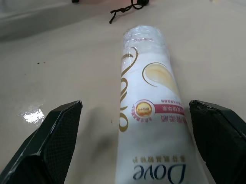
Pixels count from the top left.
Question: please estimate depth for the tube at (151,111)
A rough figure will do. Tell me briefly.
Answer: Somewhere near 4 in.

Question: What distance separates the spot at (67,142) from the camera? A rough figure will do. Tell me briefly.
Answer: Around 3 in.

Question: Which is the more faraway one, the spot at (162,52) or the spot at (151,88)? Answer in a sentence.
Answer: That's the spot at (162,52).

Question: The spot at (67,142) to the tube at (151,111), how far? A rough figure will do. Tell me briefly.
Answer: About 2 in apart.

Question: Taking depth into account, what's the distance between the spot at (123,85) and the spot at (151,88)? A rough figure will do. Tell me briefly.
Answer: Somewhere around 1 in.

